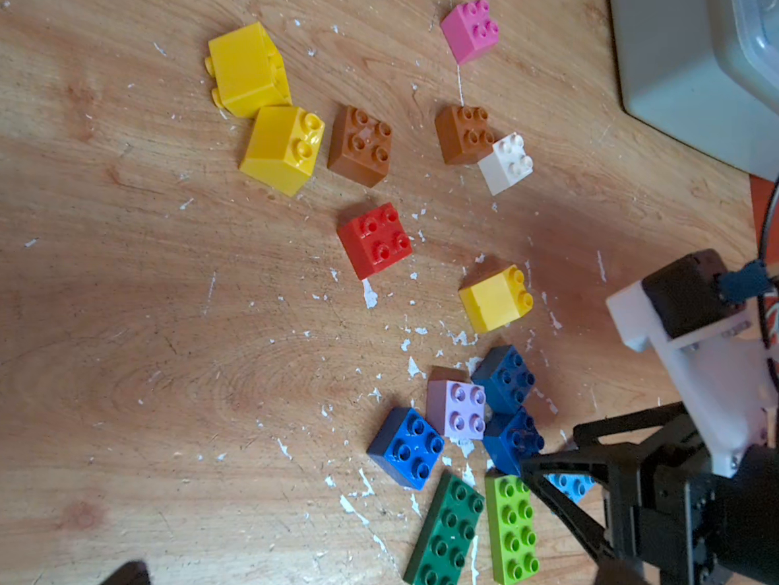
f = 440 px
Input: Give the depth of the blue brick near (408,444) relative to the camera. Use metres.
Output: Roughly 0.251 m.
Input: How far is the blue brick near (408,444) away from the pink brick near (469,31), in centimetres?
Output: Approximately 28.0 cm.
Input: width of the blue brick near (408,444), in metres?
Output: Probably around 0.038 m.
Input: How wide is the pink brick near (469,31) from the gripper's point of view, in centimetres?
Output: It's about 3.7 cm across.
